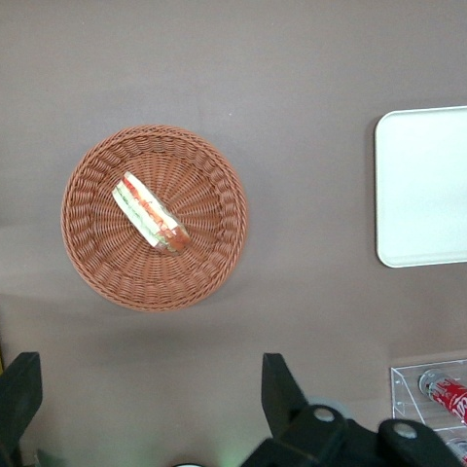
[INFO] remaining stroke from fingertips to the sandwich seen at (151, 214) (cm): 38.7
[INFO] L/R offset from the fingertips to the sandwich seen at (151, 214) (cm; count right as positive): -3.1
